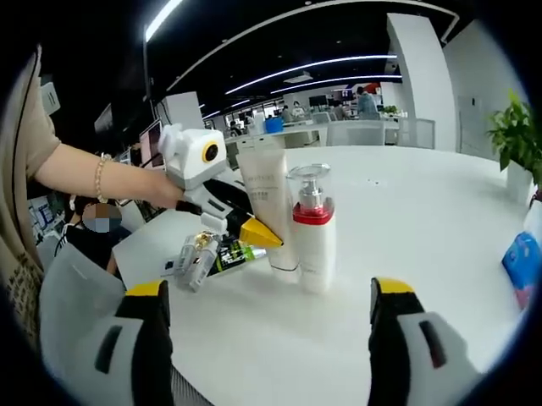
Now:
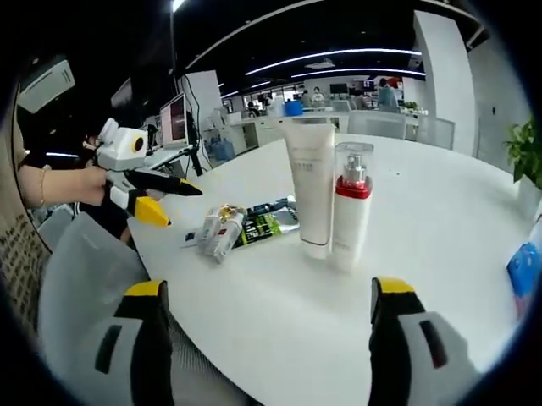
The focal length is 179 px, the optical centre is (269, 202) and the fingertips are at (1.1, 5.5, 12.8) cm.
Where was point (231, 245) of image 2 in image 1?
[206, 273]
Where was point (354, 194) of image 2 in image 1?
[312, 220]
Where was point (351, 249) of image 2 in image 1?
[319, 273]
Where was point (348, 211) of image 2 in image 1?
[309, 238]
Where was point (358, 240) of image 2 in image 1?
[326, 263]
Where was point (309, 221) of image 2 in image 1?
[273, 248]
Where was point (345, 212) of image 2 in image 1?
[307, 239]
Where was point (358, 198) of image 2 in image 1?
[317, 224]
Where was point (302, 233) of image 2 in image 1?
[270, 259]
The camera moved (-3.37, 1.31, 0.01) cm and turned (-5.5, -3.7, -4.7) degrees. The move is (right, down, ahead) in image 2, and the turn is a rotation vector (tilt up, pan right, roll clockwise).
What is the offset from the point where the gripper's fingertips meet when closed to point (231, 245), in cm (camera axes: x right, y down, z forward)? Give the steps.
Same point in image 1: (206, 273)
Lens distortion: too large to triangulate
Estimated depth ≈ 29.7 cm
Right of the camera ≈ -6.5 cm
Down from the camera ≈ 7.4 cm
Offset = (right, down, depth) − fingertips = (-6.5, 7.4, 29.7) − (1.1, 5.5, 12.8) = (-7.6, 1.9, 16.9) cm
Would closing now pinch that exact spot? no
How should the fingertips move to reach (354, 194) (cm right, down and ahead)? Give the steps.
Same point in image 1: (312, 220)
Lens distortion: too large to triangulate
Estimated depth ≈ 16.1 cm
Right of the camera ≈ 8.4 cm
Down from the camera ≈ -0.8 cm
Offset = (right, down, depth) − fingertips = (8.4, -0.8, 16.1) − (1.1, 5.5, 12.8) = (7.3, -6.3, 3.3) cm
Would closing now pinch that exact spot? no
